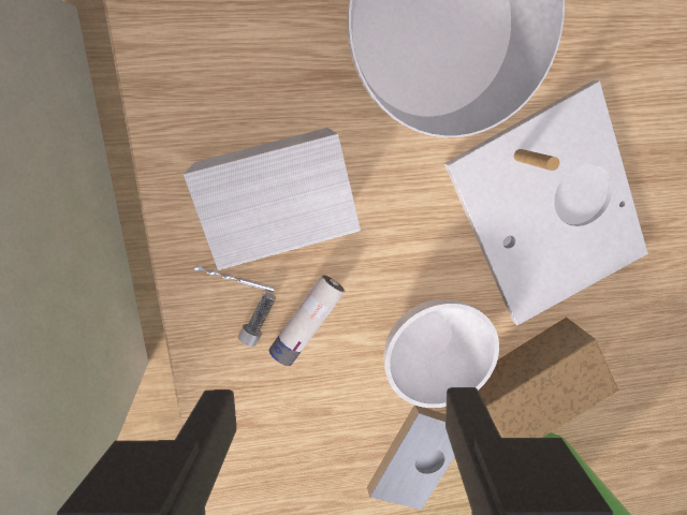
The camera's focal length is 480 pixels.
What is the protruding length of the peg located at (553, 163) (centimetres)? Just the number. 4.2
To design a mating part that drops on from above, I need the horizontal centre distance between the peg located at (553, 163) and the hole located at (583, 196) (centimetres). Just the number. 6.4
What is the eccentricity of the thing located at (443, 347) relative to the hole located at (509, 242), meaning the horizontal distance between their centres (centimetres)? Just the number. 9.6
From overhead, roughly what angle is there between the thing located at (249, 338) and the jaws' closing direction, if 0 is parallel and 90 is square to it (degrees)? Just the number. 61
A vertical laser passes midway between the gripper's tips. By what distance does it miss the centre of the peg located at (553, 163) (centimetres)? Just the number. 16.6
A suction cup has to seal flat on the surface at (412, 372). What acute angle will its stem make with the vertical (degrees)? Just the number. 47
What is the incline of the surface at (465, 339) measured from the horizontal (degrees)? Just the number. 44
